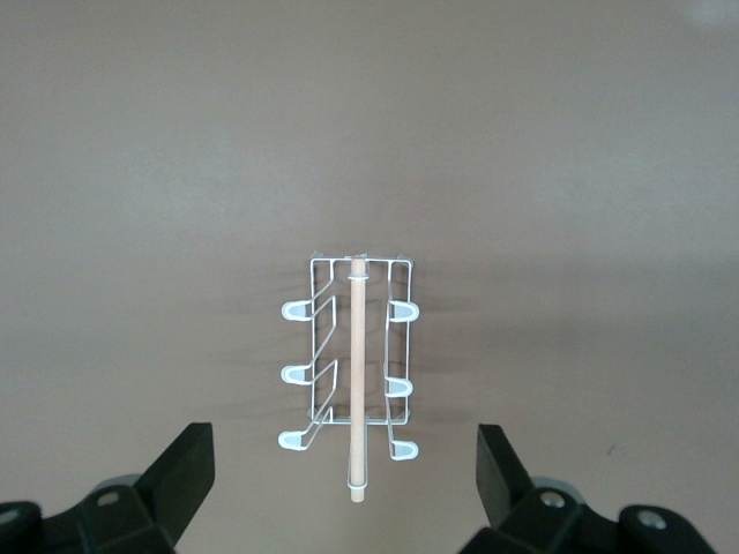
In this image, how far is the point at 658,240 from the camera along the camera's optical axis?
597 mm

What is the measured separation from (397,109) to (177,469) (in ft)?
1.75

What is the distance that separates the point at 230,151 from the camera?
0.58 meters

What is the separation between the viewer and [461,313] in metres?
0.61

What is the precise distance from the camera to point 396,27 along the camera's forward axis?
56.0 centimetres

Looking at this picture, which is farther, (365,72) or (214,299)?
(214,299)

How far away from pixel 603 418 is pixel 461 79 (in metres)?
0.50

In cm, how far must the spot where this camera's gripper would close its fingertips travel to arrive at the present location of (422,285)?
44.9

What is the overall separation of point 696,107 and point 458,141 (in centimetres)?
31.1

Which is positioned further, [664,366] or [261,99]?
[664,366]

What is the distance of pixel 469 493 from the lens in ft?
2.11

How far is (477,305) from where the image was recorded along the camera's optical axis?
1.991 ft

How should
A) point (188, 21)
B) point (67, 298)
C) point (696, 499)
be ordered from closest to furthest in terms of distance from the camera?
1. point (188, 21)
2. point (67, 298)
3. point (696, 499)

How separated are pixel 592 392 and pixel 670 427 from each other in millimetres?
126

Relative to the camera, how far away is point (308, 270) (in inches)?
23.60

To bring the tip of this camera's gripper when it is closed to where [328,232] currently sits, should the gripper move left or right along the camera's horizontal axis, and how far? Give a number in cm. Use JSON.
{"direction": "left", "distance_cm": 4.9}

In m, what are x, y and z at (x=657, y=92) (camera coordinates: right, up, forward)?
(0.367, 0.244, 0.572)

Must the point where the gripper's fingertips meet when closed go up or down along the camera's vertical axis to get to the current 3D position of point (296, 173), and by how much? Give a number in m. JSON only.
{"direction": "up", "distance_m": 0.203}

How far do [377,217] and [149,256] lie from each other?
30.9cm

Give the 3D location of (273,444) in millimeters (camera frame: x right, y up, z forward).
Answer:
(-142, -231, 631)

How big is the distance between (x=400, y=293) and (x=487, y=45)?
33.6cm

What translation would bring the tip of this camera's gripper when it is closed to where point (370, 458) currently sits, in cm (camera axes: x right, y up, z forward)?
(0.6, -18.9, 47.1)

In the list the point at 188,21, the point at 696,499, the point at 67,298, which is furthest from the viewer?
the point at 696,499

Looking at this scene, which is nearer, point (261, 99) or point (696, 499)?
point (261, 99)

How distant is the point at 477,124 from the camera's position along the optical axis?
0.57 m

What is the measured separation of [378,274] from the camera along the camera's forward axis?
59.8 cm

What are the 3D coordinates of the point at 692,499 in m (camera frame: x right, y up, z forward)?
(0.463, -0.316, 0.645)
